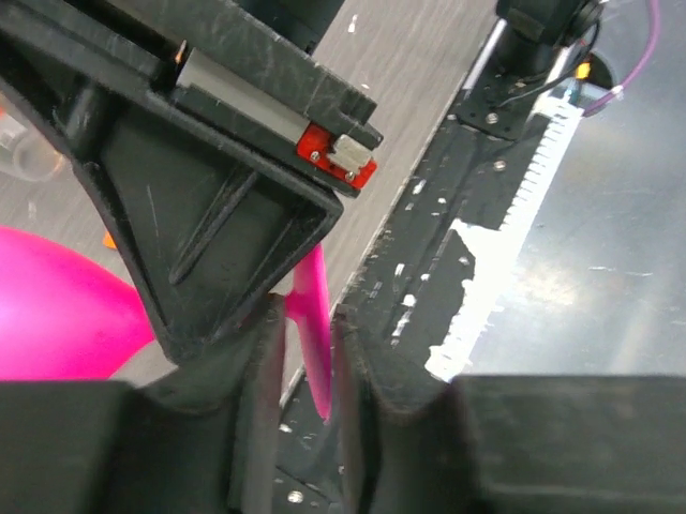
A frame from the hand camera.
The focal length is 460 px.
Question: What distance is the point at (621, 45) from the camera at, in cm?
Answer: roughly 54.1cm

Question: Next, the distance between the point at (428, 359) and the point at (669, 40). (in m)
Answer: roughly 0.451m

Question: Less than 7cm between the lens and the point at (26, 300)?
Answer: no

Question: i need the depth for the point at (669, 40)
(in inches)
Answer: roughly 21.2in

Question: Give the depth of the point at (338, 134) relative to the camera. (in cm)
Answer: roughly 10.1cm

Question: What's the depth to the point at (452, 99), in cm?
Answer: roughly 53.7cm

